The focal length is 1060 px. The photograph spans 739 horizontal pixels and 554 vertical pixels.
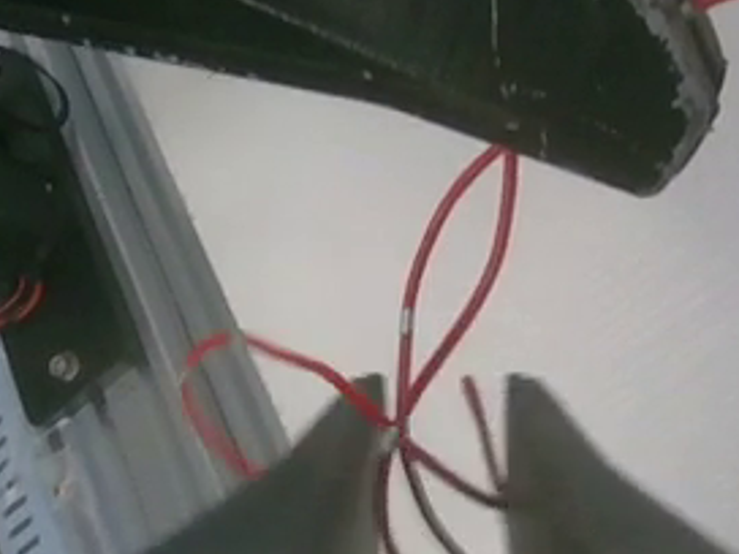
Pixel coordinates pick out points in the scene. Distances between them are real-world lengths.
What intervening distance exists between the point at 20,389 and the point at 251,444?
0.14 meters

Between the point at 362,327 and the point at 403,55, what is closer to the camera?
the point at 403,55

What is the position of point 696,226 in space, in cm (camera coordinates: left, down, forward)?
(-11.5, -1.8, 36.2)

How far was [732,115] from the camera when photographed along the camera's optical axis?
36.3cm

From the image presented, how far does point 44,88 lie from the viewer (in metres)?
0.56

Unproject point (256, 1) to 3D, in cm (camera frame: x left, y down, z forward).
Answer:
(1.0, -2.4, 9.4)

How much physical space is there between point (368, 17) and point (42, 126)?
0.48 meters

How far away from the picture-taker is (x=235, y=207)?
1.573ft

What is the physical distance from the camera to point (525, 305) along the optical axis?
1.284 feet

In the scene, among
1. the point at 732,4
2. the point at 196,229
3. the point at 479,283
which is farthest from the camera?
the point at 196,229

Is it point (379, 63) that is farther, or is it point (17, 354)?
point (17, 354)

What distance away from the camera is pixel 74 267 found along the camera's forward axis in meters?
0.51

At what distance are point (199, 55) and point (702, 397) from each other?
0.29 m

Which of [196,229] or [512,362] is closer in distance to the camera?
[512,362]

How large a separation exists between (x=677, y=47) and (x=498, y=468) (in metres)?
0.31

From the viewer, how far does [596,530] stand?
0.09m

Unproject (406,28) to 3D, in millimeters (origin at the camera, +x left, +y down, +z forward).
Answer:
(-4, -22, 93)

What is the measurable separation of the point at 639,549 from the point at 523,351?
0.997 ft

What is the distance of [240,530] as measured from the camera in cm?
9.3

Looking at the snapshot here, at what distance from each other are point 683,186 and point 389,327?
0.13 metres

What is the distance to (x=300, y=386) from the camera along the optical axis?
0.44 metres

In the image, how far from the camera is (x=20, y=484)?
0.52 m

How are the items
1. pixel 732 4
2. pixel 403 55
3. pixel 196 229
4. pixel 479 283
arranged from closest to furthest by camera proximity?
pixel 403 55, pixel 732 4, pixel 479 283, pixel 196 229
